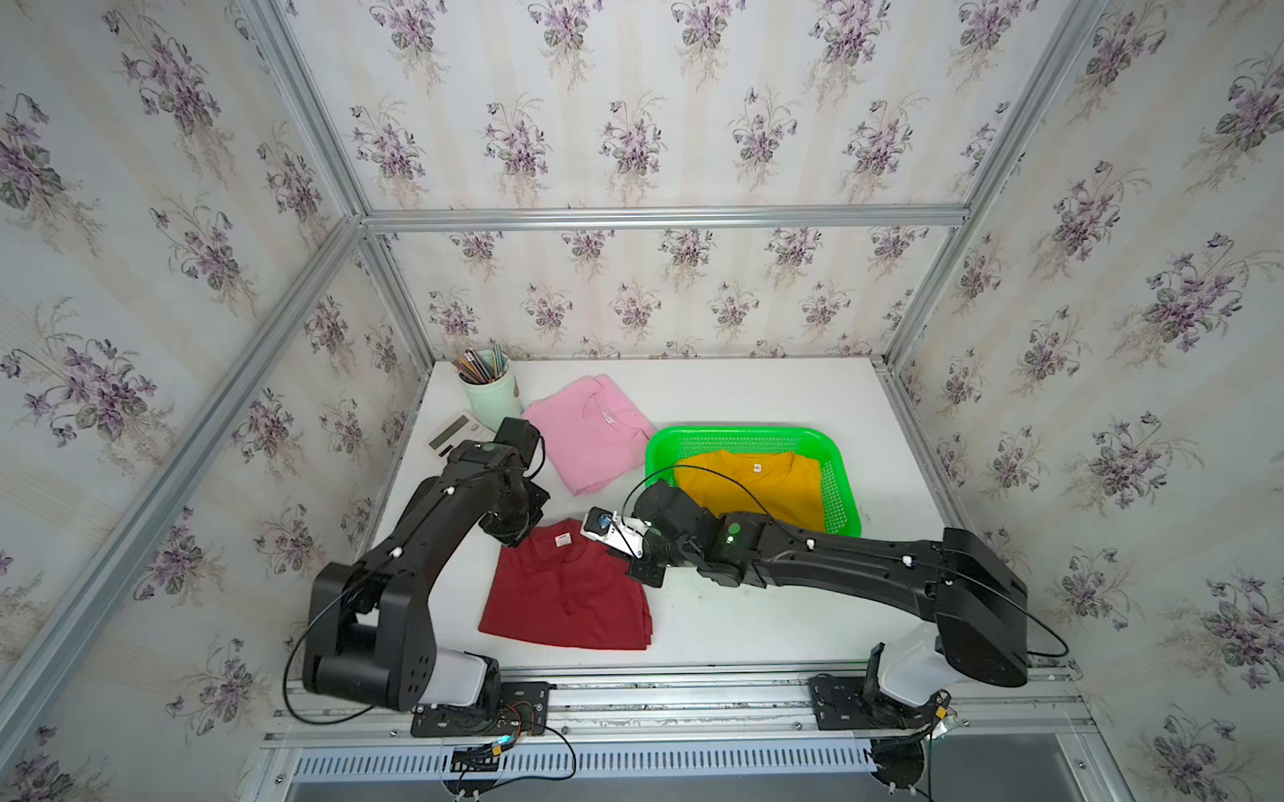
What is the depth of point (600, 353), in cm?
125.9
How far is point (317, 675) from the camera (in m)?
0.429
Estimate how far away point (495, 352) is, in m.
1.025
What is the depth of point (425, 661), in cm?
45.4
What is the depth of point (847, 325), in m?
1.203
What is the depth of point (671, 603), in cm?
85.5
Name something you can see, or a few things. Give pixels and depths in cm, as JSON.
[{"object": "coloured pencils bunch", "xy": [472, 368], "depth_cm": 102.5}]
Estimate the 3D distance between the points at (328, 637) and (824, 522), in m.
0.796
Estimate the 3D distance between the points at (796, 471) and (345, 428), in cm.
88.3
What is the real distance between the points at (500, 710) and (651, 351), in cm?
83.0
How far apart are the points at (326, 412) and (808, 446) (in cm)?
91.7
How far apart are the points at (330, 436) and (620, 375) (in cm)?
62.2
